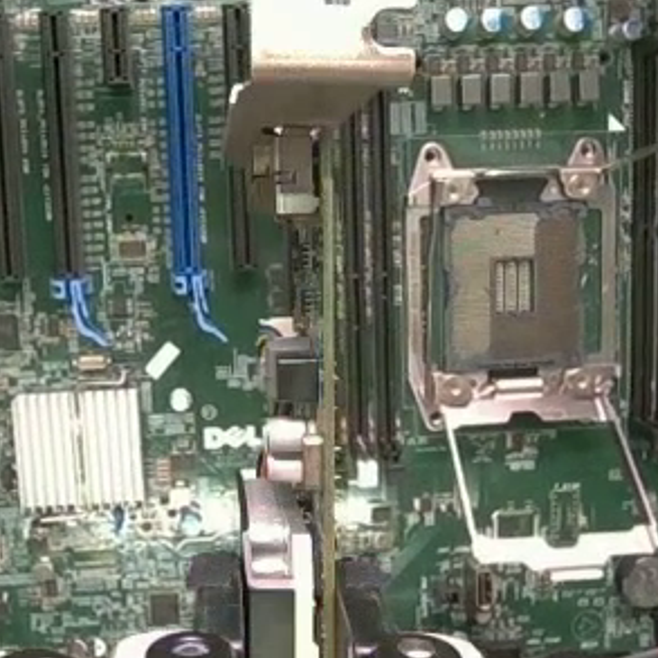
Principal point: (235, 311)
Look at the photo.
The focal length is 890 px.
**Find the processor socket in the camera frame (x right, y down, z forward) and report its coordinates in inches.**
3.8, -0.9, 12.4

